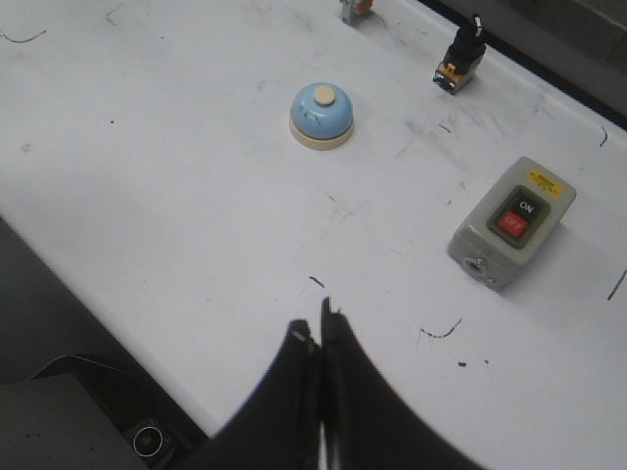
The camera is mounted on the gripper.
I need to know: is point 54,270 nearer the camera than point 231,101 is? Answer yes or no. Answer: yes
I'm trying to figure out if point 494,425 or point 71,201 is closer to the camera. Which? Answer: point 494,425
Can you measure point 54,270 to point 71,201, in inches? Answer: around 2.4 inches
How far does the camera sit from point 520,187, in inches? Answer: around 15.4 inches
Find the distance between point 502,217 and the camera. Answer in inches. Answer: around 14.8 inches
